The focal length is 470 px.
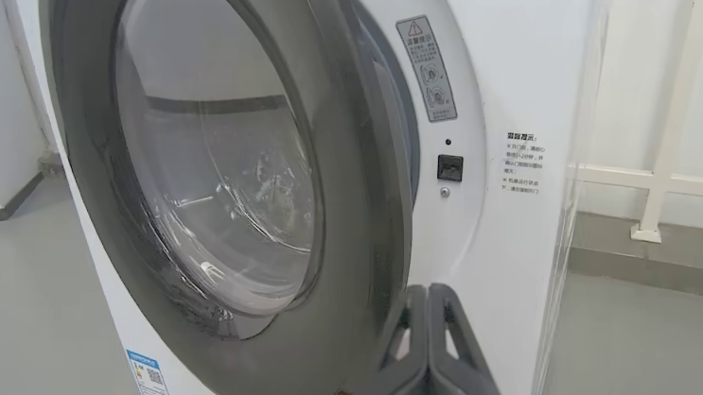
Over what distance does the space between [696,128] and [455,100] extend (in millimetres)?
1073

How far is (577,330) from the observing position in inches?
36.13

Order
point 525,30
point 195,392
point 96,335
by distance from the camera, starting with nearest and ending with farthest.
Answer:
1. point 525,30
2. point 195,392
3. point 96,335

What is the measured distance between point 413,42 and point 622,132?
1.040m

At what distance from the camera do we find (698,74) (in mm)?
1079

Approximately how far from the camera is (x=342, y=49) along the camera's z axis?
254 millimetres

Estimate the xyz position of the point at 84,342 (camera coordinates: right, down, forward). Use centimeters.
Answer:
(-55.4, 30.4, 100.0)

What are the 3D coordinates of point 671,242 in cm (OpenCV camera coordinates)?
(84.2, 11.2, 112.7)

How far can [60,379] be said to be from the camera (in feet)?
2.929

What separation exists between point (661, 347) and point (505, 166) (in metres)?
0.772

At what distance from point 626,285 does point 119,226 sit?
3.585ft

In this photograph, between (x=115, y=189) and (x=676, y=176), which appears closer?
(x=115, y=189)

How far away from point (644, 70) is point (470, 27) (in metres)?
1.029

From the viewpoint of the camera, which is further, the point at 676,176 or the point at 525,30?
the point at 676,176

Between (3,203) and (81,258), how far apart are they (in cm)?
60.9

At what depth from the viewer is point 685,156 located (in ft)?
3.717

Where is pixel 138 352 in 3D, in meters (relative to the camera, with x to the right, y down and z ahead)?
(-0.322, 0.237, 0.719)

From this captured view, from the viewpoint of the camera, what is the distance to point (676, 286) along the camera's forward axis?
103.1cm

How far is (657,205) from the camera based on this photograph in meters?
1.127

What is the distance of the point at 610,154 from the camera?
1.215m

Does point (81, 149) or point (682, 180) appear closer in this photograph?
point (81, 149)

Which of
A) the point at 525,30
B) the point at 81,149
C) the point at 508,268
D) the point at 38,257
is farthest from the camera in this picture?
the point at 38,257

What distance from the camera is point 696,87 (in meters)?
1.087
